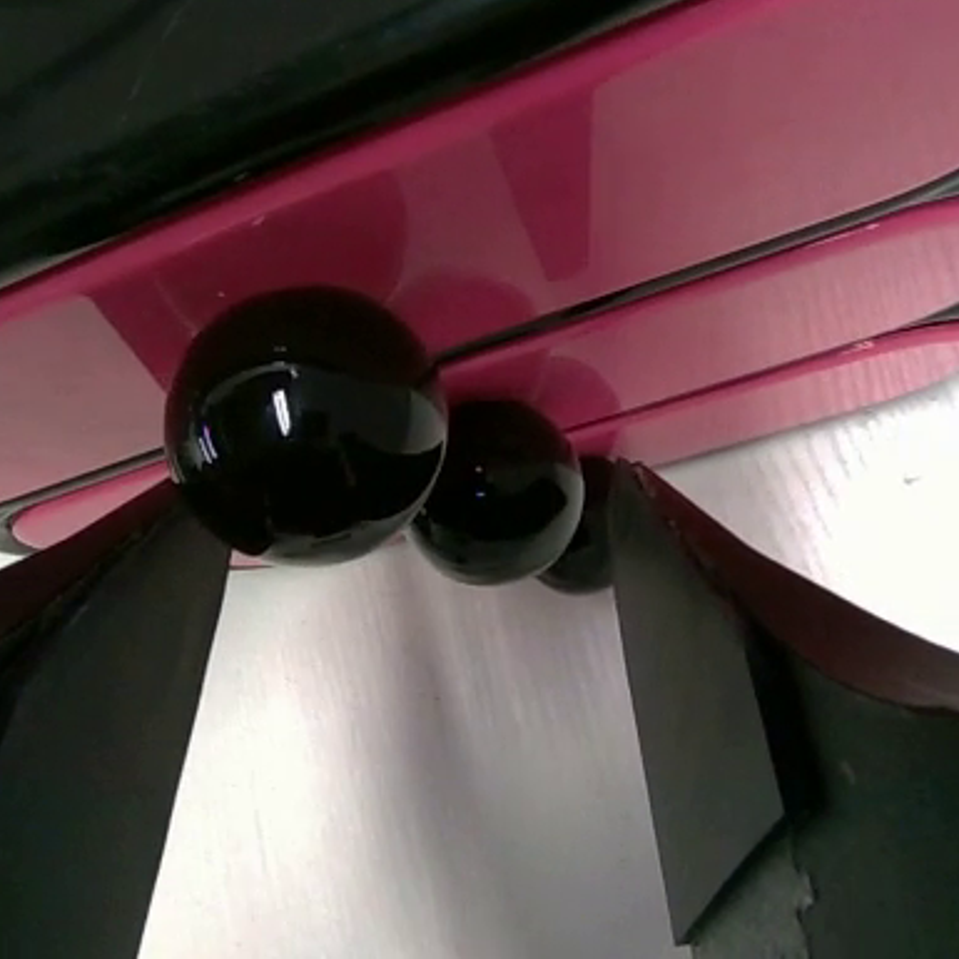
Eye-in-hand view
Whether the pink drawer fronts near 661,90 is to the gripper's right. Reply YES or NO. Answer: YES.
Are my fingertips within 8 cm of the round black top knob near 307,422? Reply YES or NO. Answer: YES.
